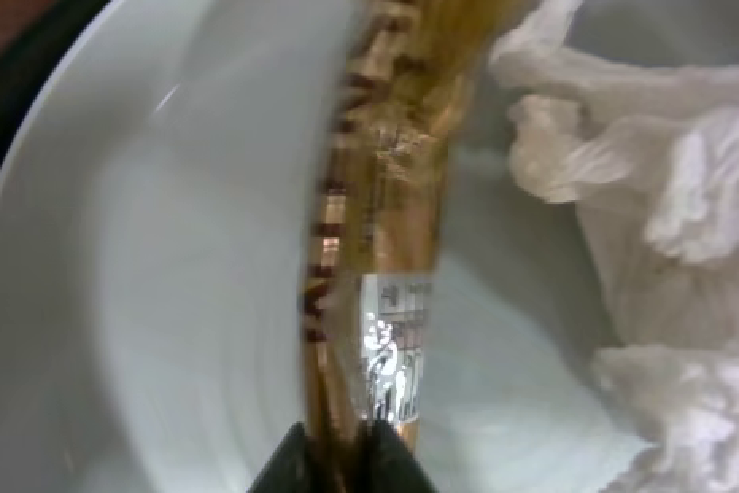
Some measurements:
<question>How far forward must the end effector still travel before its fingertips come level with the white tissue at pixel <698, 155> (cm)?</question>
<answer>1.6 cm.</answer>
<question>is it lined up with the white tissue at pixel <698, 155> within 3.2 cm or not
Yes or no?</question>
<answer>No.</answer>
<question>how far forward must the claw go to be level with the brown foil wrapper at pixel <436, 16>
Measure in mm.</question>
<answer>40 mm.</answer>
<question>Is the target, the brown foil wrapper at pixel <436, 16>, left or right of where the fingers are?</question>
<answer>Right.</answer>
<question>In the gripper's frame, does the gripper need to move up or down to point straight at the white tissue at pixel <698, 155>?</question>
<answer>Up.</answer>
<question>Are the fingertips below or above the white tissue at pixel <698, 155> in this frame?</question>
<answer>Below.</answer>
